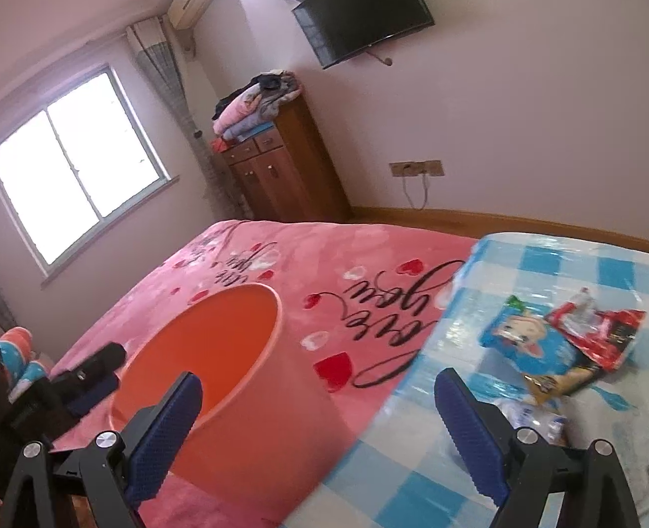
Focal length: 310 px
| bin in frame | Yes |
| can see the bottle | No |
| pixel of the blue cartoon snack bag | <522, 343> |
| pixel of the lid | Not in frame |
